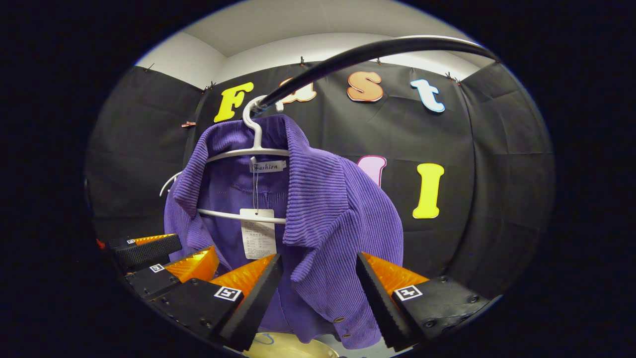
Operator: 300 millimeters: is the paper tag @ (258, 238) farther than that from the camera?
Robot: no
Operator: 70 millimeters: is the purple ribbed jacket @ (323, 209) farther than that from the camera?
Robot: yes
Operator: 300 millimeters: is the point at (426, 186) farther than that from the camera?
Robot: yes
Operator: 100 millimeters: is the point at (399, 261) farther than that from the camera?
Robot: yes
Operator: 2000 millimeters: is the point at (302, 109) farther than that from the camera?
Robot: no
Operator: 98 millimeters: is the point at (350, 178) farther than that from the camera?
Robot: yes
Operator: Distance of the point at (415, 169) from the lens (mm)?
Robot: 612
